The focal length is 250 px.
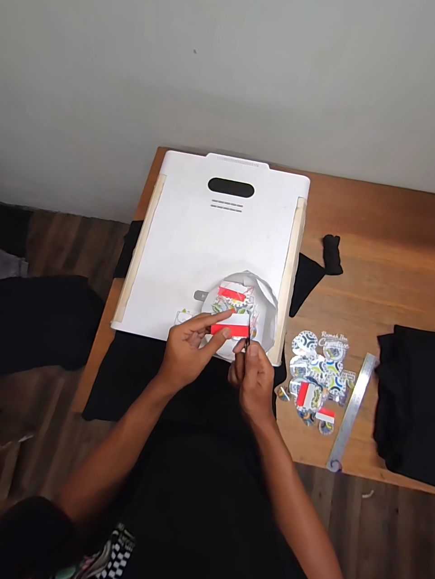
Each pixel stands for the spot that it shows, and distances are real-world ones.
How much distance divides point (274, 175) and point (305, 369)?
0.543 meters

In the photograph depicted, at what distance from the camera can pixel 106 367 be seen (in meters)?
0.714

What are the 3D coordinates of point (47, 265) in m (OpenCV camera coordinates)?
(-1.137, -0.158, 1.701)

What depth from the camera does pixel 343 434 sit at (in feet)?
2.242

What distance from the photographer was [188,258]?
64.3 cm

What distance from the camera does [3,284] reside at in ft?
3.418

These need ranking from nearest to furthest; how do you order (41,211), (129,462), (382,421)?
(129,462)
(382,421)
(41,211)

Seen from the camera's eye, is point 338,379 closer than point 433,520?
Yes

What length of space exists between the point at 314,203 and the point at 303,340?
45.8 centimetres

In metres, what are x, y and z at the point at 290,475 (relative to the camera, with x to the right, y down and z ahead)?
(0.109, 0.279, 0.382)

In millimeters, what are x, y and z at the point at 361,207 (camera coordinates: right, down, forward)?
(476, -271, 844)

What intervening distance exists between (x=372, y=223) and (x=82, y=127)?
1746 mm

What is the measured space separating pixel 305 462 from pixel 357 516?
1.094 meters

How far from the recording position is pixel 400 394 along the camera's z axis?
2.136ft

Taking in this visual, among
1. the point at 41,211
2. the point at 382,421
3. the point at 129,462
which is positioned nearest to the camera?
the point at 129,462

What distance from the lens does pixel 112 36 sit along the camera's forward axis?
1350 mm

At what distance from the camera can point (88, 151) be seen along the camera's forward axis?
1680 millimetres

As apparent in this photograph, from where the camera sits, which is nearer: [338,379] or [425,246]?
[338,379]

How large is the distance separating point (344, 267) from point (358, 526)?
4.734 ft

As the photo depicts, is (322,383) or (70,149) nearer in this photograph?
(322,383)

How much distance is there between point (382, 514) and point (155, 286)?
170.7cm

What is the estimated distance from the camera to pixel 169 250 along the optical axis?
643 millimetres

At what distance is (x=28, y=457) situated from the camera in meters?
1.339
